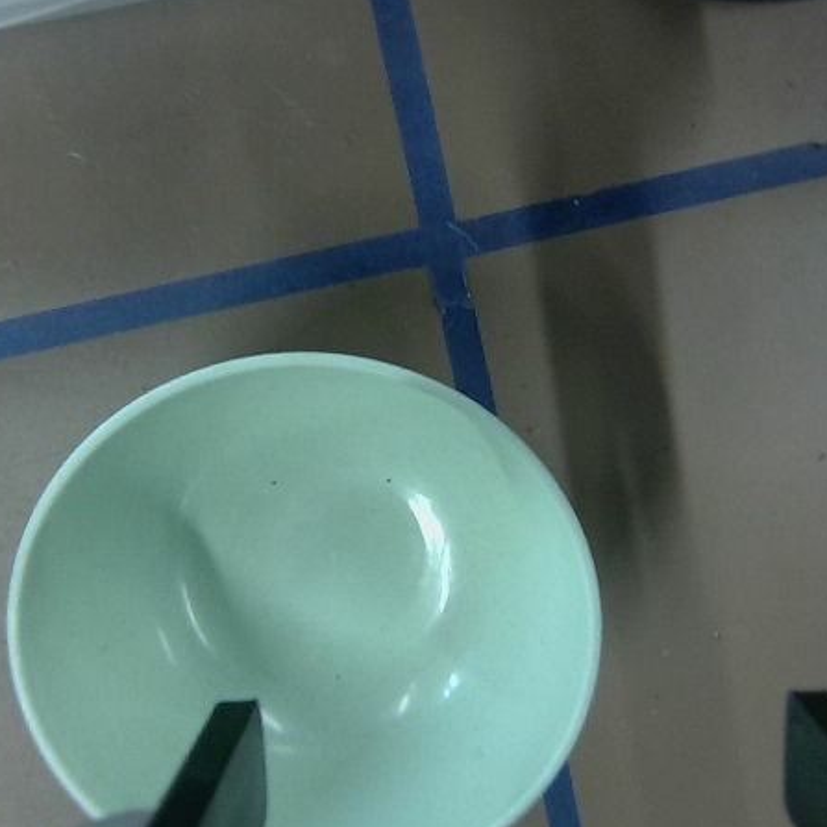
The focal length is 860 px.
On which side, left or right, of the fingers is the mint-green bowl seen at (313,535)?

Left.

Teleop question: on the wrist feed, do I drive up or down to aim at the mint-green bowl?

Up.

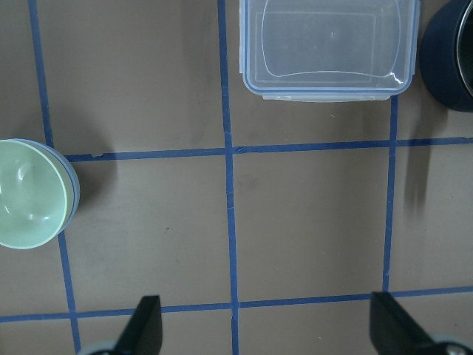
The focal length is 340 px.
On which side, left or right, of the fingers is the mint-green bowl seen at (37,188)?

Left.

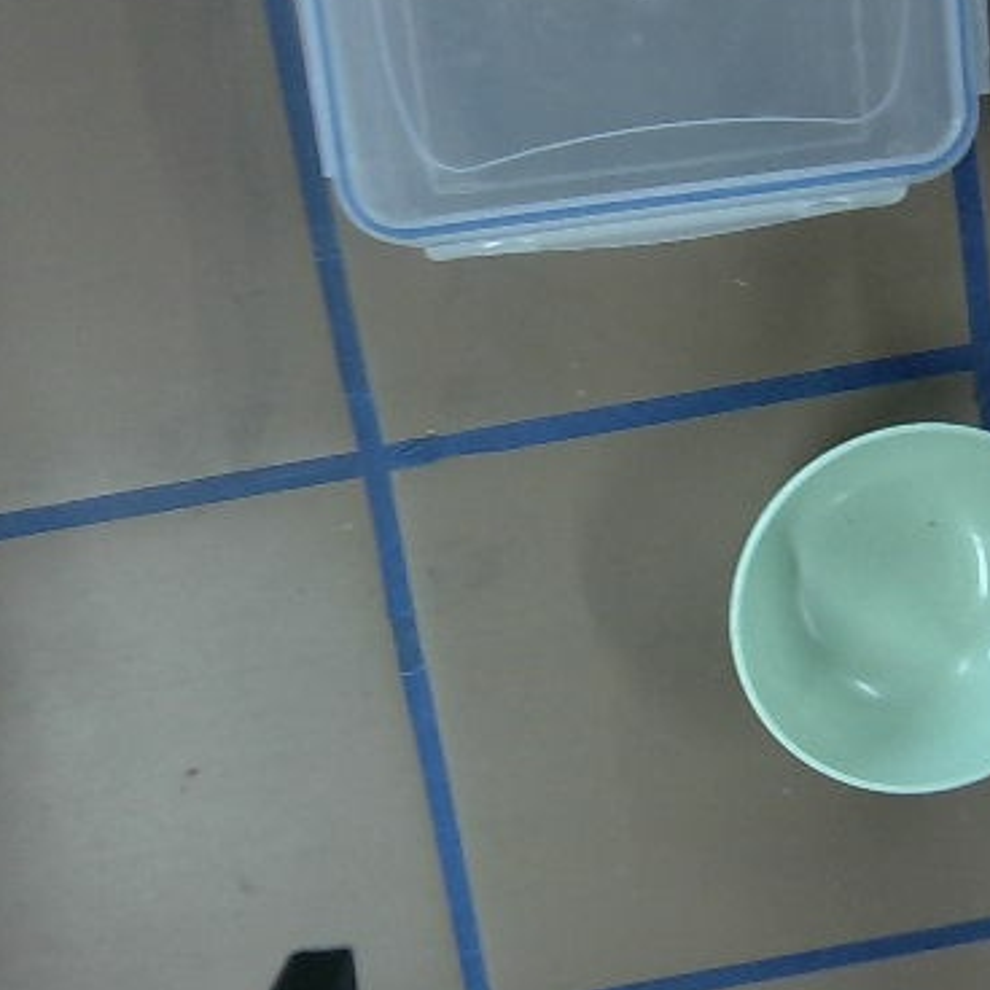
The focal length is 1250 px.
On which side, left or right, of the fingers is the green bowl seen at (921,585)?

Right.

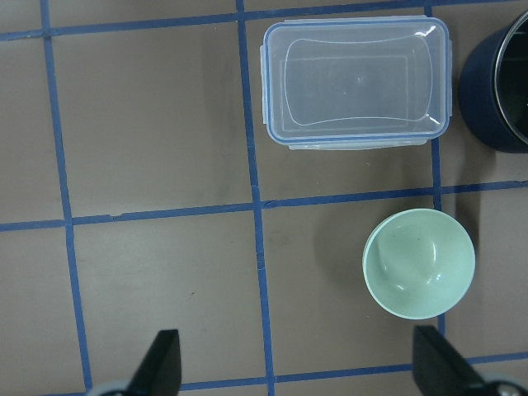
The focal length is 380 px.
On which side, left or right, of the fingers is the mint-green bowl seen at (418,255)?

Right.

